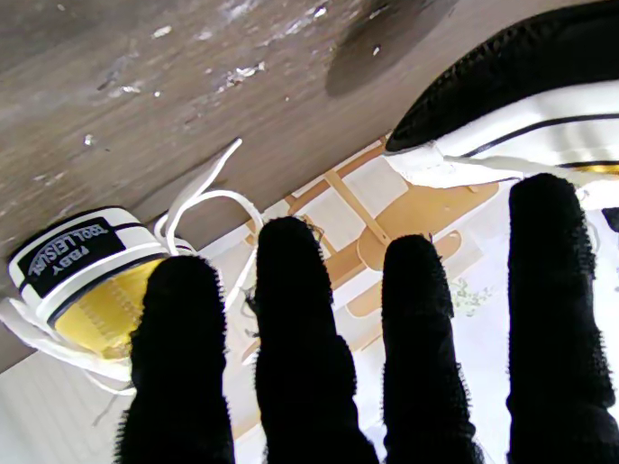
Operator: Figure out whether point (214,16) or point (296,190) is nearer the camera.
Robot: point (214,16)
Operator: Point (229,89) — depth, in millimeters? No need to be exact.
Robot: roughly 214 mm
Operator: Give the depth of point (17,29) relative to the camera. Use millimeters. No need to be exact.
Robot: roughly 122 mm
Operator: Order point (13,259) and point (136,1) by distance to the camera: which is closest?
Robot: point (136,1)
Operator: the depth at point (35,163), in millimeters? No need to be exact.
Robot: roughly 184 mm
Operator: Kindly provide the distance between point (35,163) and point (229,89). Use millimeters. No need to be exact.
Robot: roughly 75 mm
